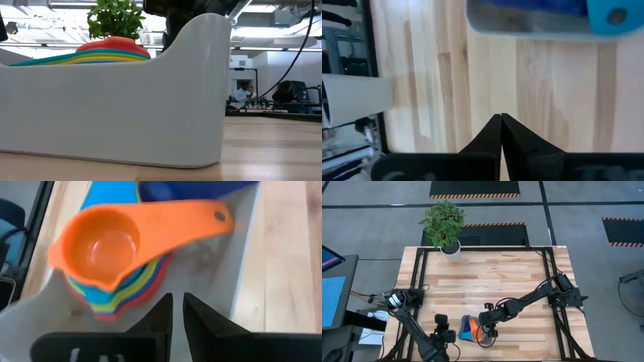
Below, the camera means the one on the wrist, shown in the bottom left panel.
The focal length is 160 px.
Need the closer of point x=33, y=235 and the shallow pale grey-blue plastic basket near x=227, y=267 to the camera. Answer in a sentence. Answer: The shallow pale grey-blue plastic basket near x=227, y=267 is closer to the camera.
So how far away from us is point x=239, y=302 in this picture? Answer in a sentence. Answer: Its depth is about 16.4cm.
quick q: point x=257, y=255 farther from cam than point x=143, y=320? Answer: yep
